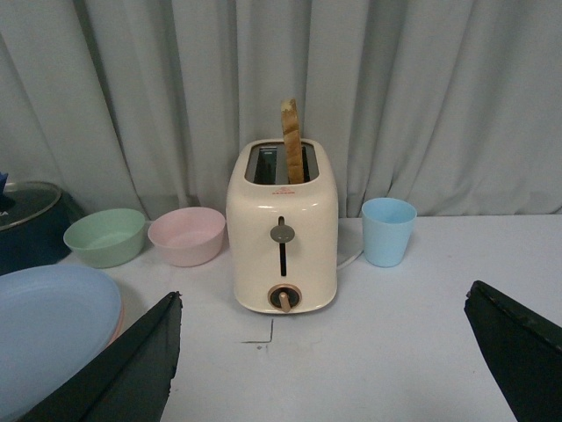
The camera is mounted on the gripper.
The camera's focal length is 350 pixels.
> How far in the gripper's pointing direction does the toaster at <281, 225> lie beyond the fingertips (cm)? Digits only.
22
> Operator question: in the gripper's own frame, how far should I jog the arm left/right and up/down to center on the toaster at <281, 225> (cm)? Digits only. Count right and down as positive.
(-1, 12)
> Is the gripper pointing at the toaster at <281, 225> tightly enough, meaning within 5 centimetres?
No.
